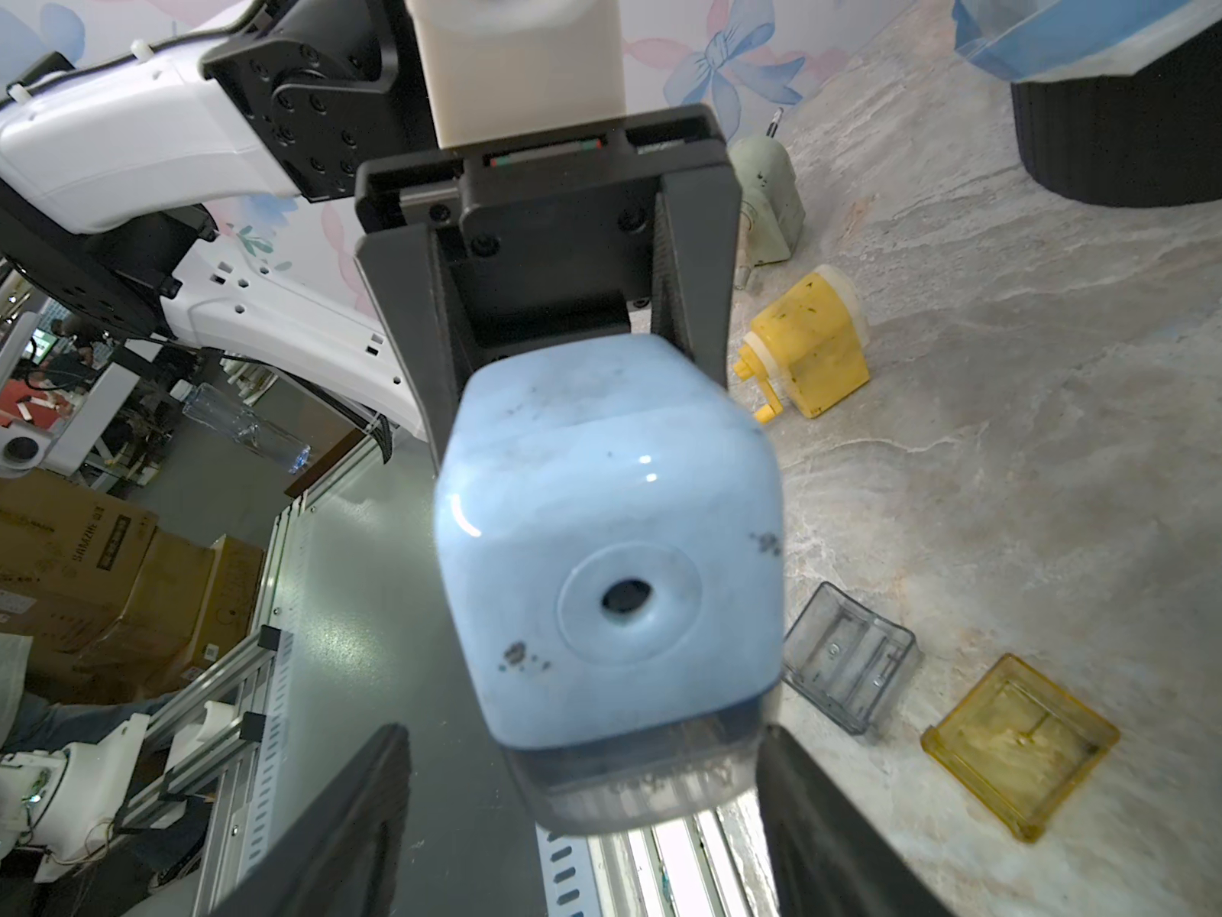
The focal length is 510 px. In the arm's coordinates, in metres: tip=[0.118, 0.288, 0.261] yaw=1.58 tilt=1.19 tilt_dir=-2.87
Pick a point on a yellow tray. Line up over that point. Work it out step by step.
Yellow tray: at (1022, 740)
Where the gripper would land: (593, 751)
Gap right in the picture ≈ 0.081 m
Gap up in the picture ≈ 0.033 m
Picture right, in the arm's axes = (cos(yaw), sin(yaw)) = (cos(1.58), sin(1.58)) = (-0.009, 1.000)
Picture up, in the arm's axes = (-sin(yaw), cos(yaw)) = (-1.000, -0.009)
Move = gap right · picture right + gap up · picture up = 0.081 · (-0.009, 1.000) + 0.033 · (-1.000, -0.009) = (-0.034, 0.081) m
Goal = tip + move = (0.118, 0.288) + (-0.034, 0.081) = (0.084, 0.369) m
Length of the move = √((-0.034)² + 0.081²) = 0.088 m
Already lined up (within 0.02 m)? 0.088 ≥ 0.02, so no
